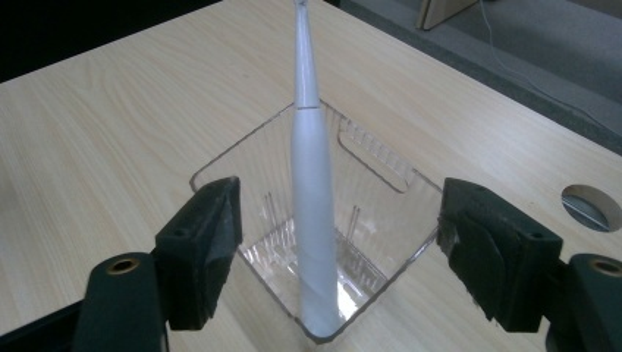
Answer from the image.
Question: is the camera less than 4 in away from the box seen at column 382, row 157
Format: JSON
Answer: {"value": false}

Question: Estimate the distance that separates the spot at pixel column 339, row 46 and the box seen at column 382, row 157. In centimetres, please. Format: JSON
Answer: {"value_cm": 30.4}

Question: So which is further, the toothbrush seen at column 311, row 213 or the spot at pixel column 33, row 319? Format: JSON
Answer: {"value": "spot at pixel column 33, row 319"}

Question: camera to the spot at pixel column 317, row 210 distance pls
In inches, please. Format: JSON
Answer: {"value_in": 7.3}

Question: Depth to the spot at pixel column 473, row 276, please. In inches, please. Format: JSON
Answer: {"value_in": 3.3}

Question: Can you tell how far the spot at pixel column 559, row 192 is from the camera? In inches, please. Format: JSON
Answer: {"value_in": 11.5}

